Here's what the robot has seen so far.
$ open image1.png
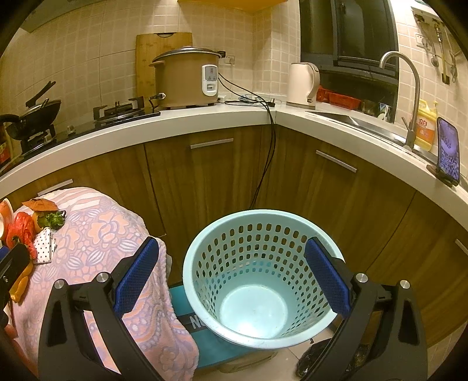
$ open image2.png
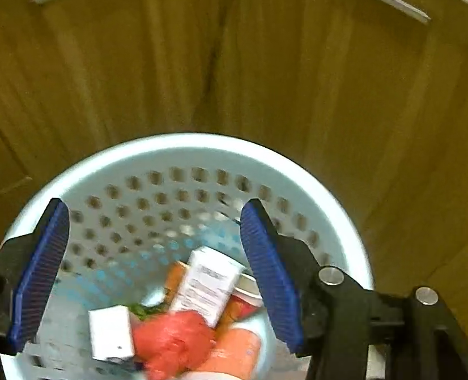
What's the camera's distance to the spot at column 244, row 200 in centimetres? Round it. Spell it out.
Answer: Thirty-two centimetres.
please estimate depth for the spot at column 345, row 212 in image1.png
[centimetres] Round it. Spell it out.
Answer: Forty-five centimetres.
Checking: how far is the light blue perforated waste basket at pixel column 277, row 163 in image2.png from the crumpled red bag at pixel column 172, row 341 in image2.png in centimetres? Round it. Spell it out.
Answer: Nineteen centimetres.
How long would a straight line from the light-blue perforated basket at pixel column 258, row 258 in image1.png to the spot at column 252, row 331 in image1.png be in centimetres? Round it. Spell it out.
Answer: Nineteen centimetres.
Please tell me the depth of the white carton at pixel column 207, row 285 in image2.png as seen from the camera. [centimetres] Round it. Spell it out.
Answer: Thirty-seven centimetres.
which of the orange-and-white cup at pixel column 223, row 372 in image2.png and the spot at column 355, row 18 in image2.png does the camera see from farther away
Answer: The spot at column 355, row 18 in image2.png.
